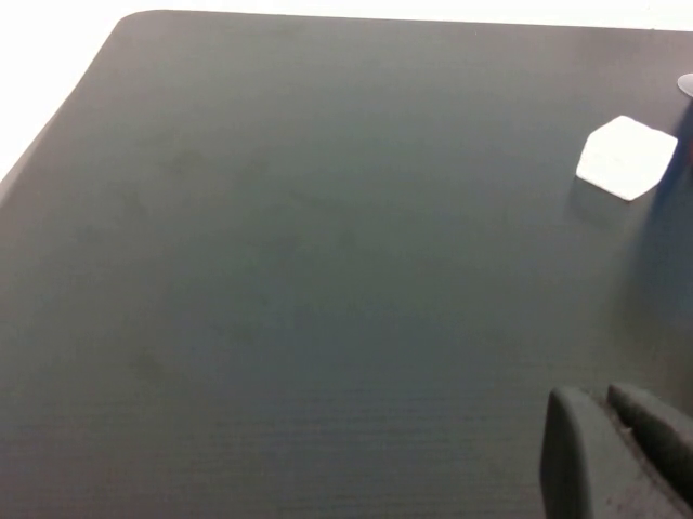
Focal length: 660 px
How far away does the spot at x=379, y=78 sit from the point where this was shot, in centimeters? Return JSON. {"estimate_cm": 47.1}
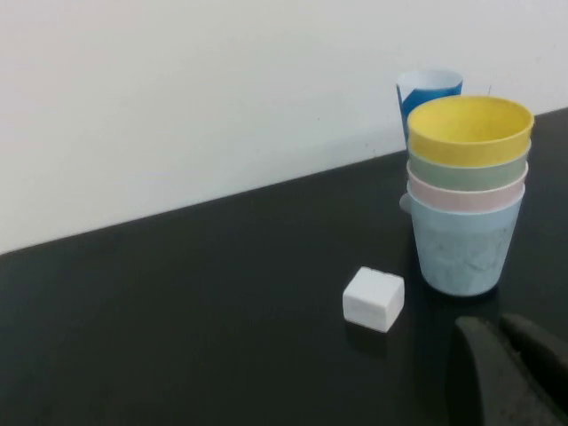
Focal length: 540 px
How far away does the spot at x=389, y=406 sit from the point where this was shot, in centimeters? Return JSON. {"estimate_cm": 33.9}
